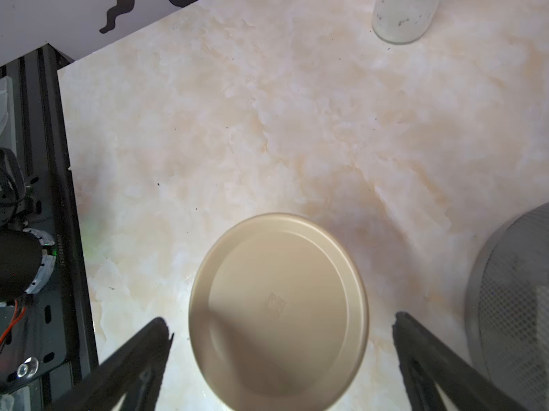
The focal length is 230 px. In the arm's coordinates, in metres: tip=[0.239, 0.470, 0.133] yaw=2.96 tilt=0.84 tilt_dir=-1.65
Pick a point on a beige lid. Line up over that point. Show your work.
Beige lid: pixel (279, 304)
Going straight down, the gripper lands at: (282, 328)
Error right in the picture ≈ -0.002 m
Error up in the picture ≈ 0.009 m
Picture right, in the arm's axes = (cos(yaw), sin(yaw)) = (cos(2.96), sin(2.96)) = (-0.984, 0.181)
Picture up, in the arm's axes = (-sin(yaw), cos(yaw)) = (-0.181, -0.984)
Move = error right × picture right + error up × picture up = -0.002 × (-0.984, 0.181) + 0.009 × (-0.181, -0.984) = (0.000, -0.009) m
Target = tip + move = (0.239, 0.470) + (0.000, -0.009) = (0.239, 0.461) m
Distance to move = √(0.000² + (-0.009)²) = 0.009 m
Lined up before moving (within 0.02 m)? 0.009 < 0.02, so yes
